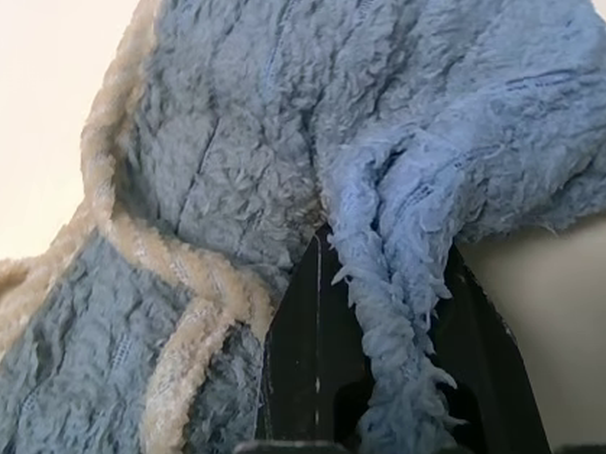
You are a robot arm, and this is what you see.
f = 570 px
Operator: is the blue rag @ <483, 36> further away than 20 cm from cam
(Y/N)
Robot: N
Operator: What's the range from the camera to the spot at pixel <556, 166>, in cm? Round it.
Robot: 10
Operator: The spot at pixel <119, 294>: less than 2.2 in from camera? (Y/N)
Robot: N
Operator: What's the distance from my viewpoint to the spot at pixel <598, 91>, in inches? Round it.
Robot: 4
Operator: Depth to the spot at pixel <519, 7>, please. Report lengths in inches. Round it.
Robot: 4
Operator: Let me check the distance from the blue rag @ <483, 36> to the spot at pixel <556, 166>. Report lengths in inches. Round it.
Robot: 1
